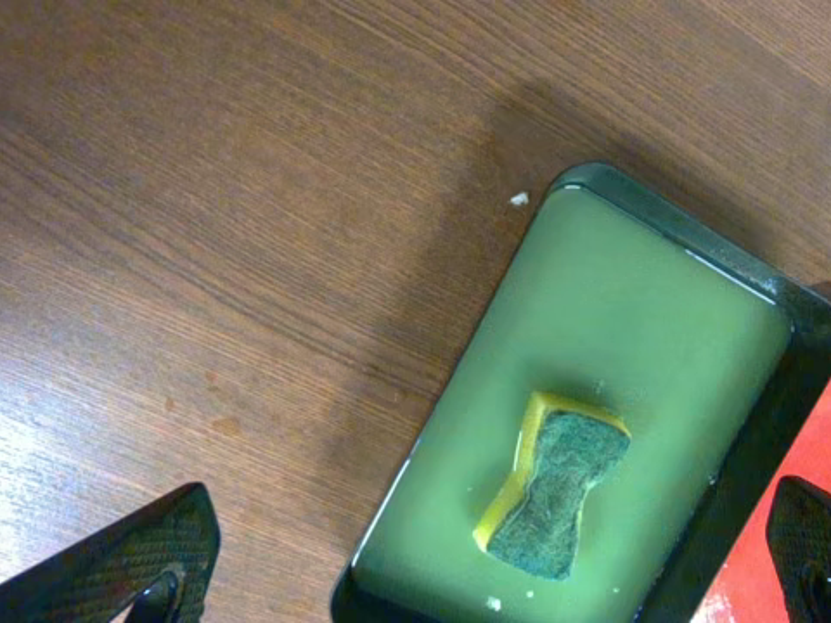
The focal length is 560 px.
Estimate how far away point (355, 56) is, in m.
0.286
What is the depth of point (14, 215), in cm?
27.0
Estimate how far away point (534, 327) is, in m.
0.313
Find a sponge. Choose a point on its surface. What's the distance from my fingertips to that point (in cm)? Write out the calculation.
Where the fingertips would meet: pixel (491, 511), depth ≈ 9.5 cm
Sponge: pixel (560, 485), depth ≈ 29.9 cm
Forward = object depth - fingertip depth = 29.9 - 9.5 = 20.4 cm
Right of the fingertips ≈ 3.4 cm
Down from the fingertips ≈ 5.8 cm
Distance = √(forward² + right² + down²) = √(20.4² + 3.4² + 5.8²) = 21.5 cm
